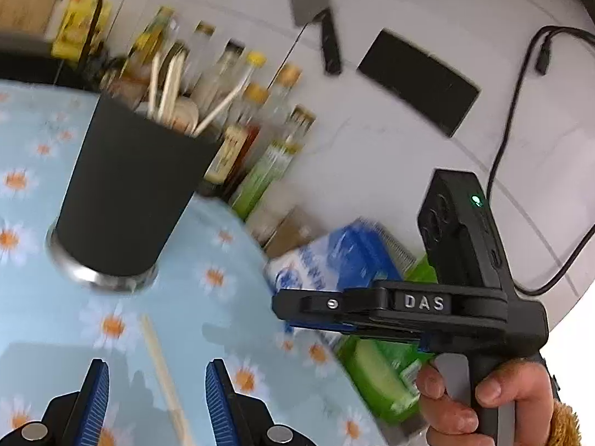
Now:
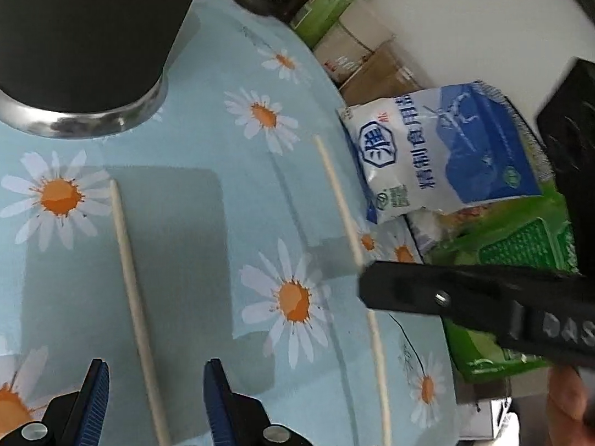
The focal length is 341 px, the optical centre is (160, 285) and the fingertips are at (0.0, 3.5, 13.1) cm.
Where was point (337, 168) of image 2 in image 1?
[263, 305]
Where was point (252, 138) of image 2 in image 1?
[209, 294]
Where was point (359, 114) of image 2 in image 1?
[276, 266]
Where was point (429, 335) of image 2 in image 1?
[344, 393]
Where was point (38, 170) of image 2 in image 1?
[99, 309]
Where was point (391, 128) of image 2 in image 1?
[297, 269]
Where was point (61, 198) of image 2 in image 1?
[114, 327]
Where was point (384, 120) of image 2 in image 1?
[292, 266]
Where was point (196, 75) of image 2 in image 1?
[172, 254]
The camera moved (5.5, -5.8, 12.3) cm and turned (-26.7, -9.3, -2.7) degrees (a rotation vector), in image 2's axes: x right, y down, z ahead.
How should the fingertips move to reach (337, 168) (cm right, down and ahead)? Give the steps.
Match in image 1: (263, 305)
Lens distortion: too large to triangulate
Depth by eye ~ 22.2 cm
Right of the camera ~ 13.4 cm
Down from the camera ~ -8.9 cm
From the fingertips = (right, down, depth) - fingertips = (13.4, -8.9, 22.2) - (0.0, 3.5, 13.1) = (13.4, -12.4, 9.1) cm
Between the fingers? no
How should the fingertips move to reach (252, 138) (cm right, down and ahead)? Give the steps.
Match in image 1: (209, 294)
Lens distortion: too large to triangulate
Depth by eye ~ 20.1 cm
Right of the camera ~ 6.0 cm
Down from the camera ~ -9.6 cm
From the fingertips = (right, down, depth) - fingertips = (6.0, -9.6, 20.1) - (0.0, 3.5, 13.1) = (6.0, -13.1, 7.0) cm
Between the fingers? no
